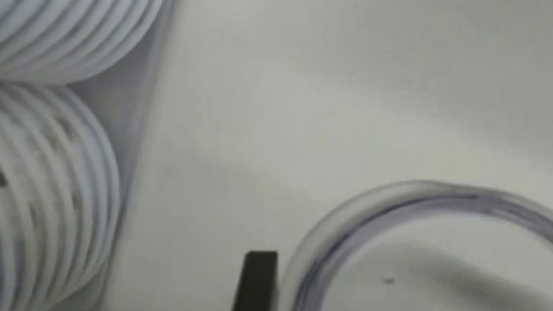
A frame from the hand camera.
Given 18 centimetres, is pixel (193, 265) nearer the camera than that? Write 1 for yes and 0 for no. 0
